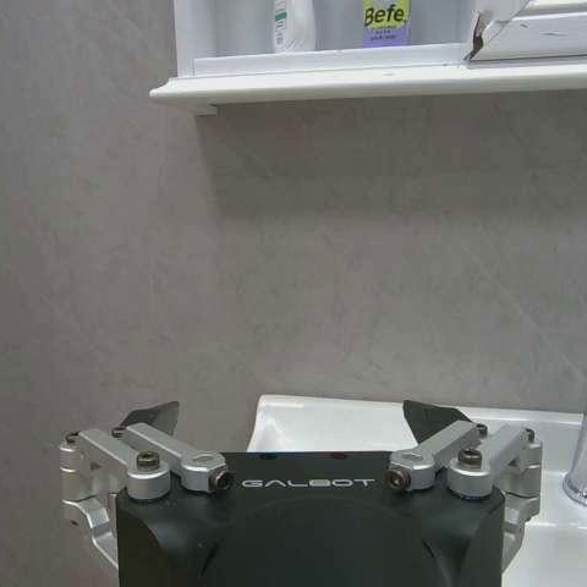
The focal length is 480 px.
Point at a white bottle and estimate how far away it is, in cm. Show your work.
Pixel: (285, 23)
Endpoints: (274, 26), (316, 26)
Span in pixels = 316 - 274 = 42 px
Physical span ≈ 4.1 cm
Depth = focal length * physical span / span in pixels = 480 * 4.1 / 42 = 46.9 cm
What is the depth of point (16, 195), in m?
0.646
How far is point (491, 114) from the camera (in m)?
0.517
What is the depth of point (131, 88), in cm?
58.1
